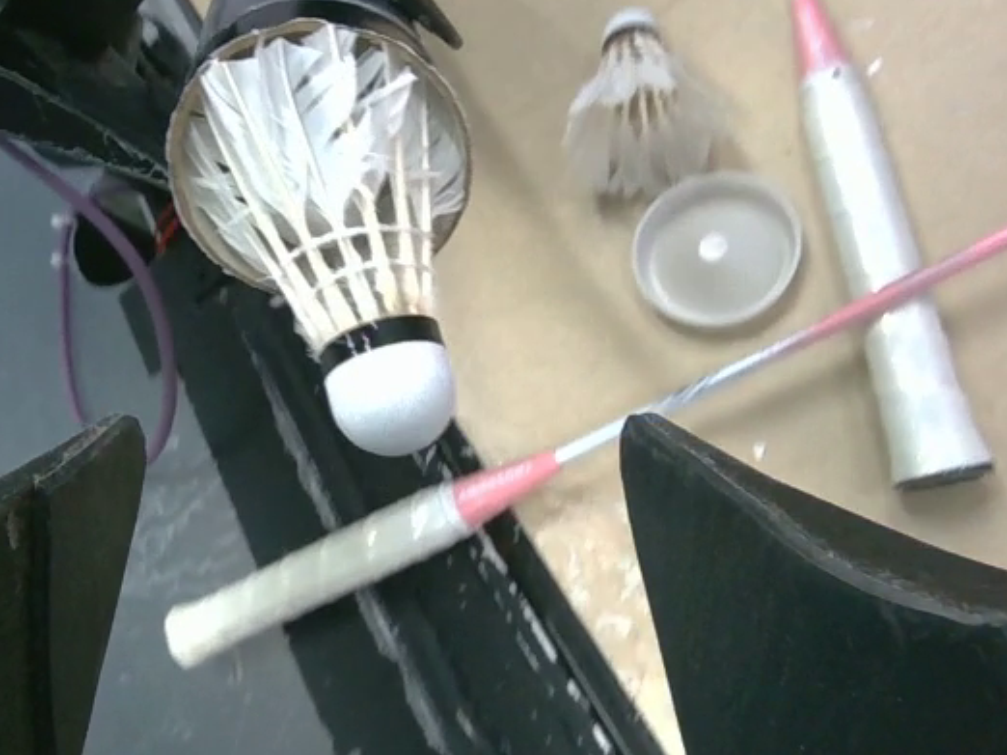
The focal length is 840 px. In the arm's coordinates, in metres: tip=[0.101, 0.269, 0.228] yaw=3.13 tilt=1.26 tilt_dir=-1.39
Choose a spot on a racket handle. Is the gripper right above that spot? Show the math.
Racket handle: pixel (411, 528)
Spot straight below the gripper: (431, 447)
Error right in the image ≈ -0.096 m
Error up in the image ≈ 0.003 m
Image right, in the arm's axes = (cos(yaw), sin(yaw)) = (cos(3.13), sin(3.13)) = (-1.000, 0.012)
Image up, in the arm's axes = (-sin(yaw), cos(yaw)) = (-0.012, -1.000)
Move = error right * image right + error up * image up = -0.096 * (-1.000, 0.012) + 0.003 * (-0.012, -1.000) = (0.096, -0.004) m
New position = tip + move = (0.101, 0.269) + (0.096, -0.004) = (0.197, 0.265) m
Distance to move = sqrt(0.096^2 + (-0.004)^2) = 0.096 m
Lined up (within 0.02 m)? 0.096 >= 0.02, so no
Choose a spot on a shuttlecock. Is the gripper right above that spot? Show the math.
Shuttlecock: pixel (321, 155)
Spot straight below the gripper: (431, 447)
Error right in the image ≈ -0.011 m
Error up in the image ≈ 0.056 m
Image right, in the arm's axes = (cos(yaw), sin(yaw)) = (cos(3.13), sin(3.13)) = (-1.000, 0.012)
Image up, in the arm's axes = (-sin(yaw), cos(yaw)) = (-0.012, -1.000)
Move = error right * image right + error up * image up = -0.011 * (-1.000, 0.012) + 0.056 * (-0.012, -1.000) = (0.010, -0.056) m
New position = tip + move = (0.101, 0.269) + (0.010, -0.056) = (0.111, 0.213) m
Distance to move = sqrt(0.010^2 + (-0.056)^2) = 0.057 m
Lined up (within 0.02 m)? 0.057 >= 0.02, so no
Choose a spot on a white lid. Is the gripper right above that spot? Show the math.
White lid: pixel (718, 234)
Spot straight below the gripper: (431, 447)
Error right in the image ≈ 0.034 m
Error up in the image ≈ 0.120 m
Image right, in the arm's axes = (cos(yaw), sin(yaw)) = (cos(3.13), sin(3.13)) = (-1.000, 0.012)
Image up, in the arm's axes = (-sin(yaw), cos(yaw)) = (-0.012, -1.000)
Move = error right * image right + error up * image up = 0.034 * (-1.000, 0.012) + 0.120 * (-0.012, -1.000) = (-0.035, -0.120) m
New position = tip + move = (0.101, 0.269) + (-0.035, -0.120) = (0.066, 0.149) m
Distance to move = sqrt((-0.035)^2 + (-0.120)^2) = 0.125 m
Lined up (within 0.02 m)? 0.125 >= 0.02, so no
